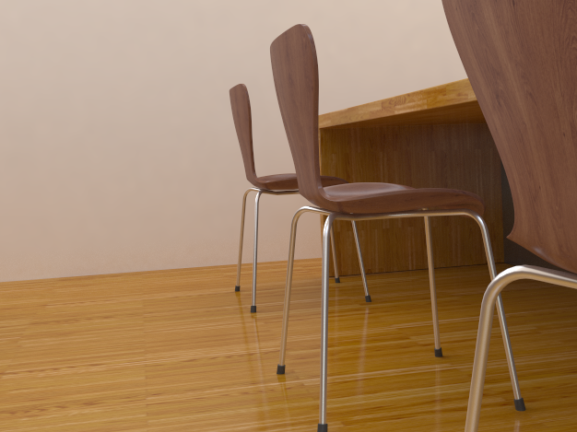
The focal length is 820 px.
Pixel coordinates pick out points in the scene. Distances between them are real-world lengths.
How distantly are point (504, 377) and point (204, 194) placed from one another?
2.11 m

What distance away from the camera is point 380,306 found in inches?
96.7

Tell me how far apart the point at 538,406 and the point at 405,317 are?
0.84m

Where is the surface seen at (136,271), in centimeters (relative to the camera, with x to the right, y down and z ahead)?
(-64, 23, 352)

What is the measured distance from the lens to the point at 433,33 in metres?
3.68

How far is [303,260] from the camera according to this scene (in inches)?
142

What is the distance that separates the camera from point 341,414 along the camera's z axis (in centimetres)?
148

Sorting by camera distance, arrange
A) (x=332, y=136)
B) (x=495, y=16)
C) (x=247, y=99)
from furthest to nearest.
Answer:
(x=332, y=136) > (x=247, y=99) > (x=495, y=16)

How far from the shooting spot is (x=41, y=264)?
3.45m

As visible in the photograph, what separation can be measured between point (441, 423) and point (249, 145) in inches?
52.1

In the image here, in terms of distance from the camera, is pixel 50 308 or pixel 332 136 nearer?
pixel 50 308

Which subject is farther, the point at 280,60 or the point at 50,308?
the point at 50,308

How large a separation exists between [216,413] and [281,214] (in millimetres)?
2120

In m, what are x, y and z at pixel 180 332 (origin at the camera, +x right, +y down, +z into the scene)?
(-0.29, 0.31, 2.25)

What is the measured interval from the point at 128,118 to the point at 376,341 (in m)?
1.85

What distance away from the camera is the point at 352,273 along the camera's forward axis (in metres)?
3.08

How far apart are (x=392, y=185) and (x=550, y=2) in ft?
4.01

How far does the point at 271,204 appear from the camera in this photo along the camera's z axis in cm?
360

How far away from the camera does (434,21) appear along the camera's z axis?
368 centimetres

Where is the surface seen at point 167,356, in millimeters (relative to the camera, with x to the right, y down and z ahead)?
(-288, 334, 1991)

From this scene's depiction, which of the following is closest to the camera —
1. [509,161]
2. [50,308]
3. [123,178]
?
[509,161]

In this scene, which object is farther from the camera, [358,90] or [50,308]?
[358,90]

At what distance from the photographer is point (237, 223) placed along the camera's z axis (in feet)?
11.7
